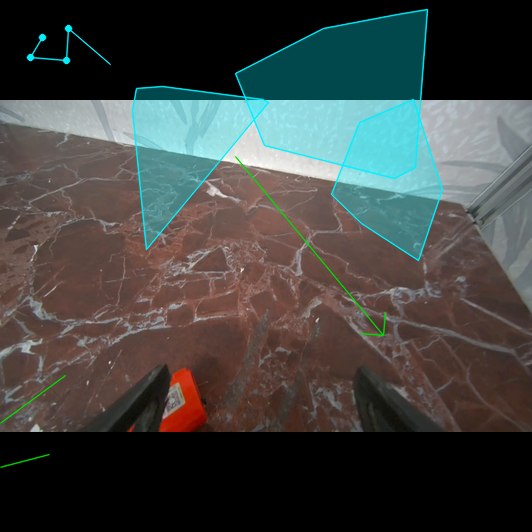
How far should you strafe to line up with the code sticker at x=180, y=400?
left by 5.7 cm
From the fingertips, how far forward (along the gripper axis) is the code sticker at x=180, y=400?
1.6 cm
